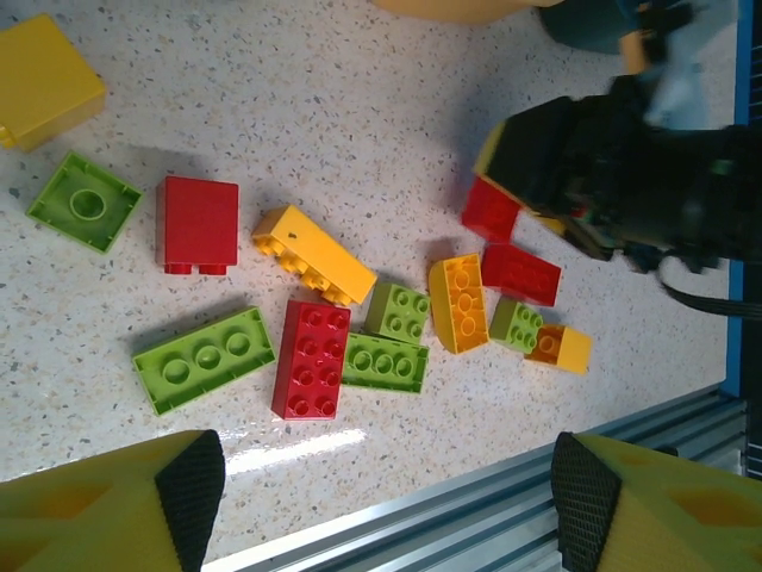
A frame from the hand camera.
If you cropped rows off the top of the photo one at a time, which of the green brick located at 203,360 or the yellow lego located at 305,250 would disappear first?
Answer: The yellow lego.
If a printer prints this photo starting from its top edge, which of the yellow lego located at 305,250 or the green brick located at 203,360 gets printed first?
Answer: The yellow lego.
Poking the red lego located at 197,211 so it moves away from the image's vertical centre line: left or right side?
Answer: Right.
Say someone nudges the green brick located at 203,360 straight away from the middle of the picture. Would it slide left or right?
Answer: Left.
